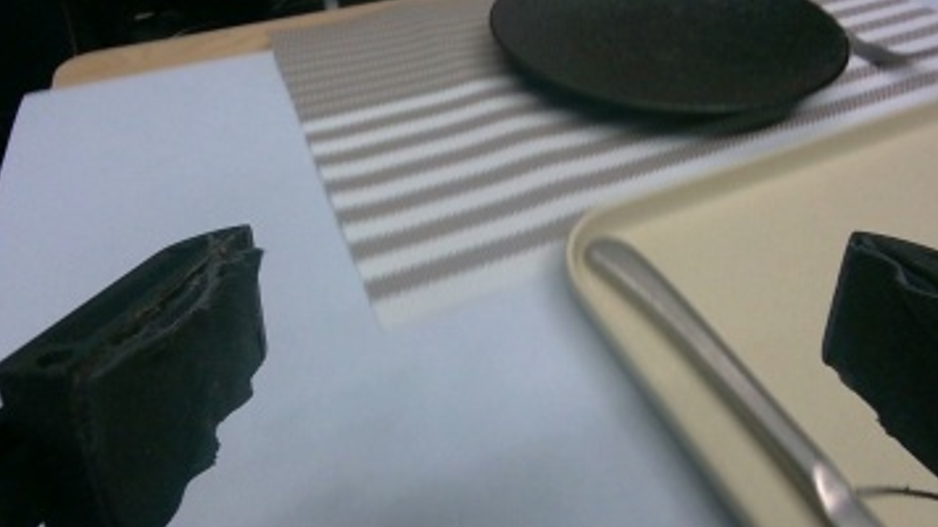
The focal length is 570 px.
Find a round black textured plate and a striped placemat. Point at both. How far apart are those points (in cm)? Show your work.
Round black textured plate: pixel (681, 38), depth ≈ 36.1 cm
Striped placemat: pixel (465, 164), depth ≈ 27.8 cm
Gap across the image ≈ 16.0 cm
Depth gap = 36.1 − 27.8 = 8.3 cm
Total distance = √(gap across the image² + depth gap²) = √(16.0² + 8.3²) = 18.0 cm
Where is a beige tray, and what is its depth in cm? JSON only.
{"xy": [934, 180], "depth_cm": 26.4}
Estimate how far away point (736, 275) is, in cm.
22.1
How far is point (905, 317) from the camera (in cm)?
7.5
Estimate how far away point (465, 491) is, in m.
0.166
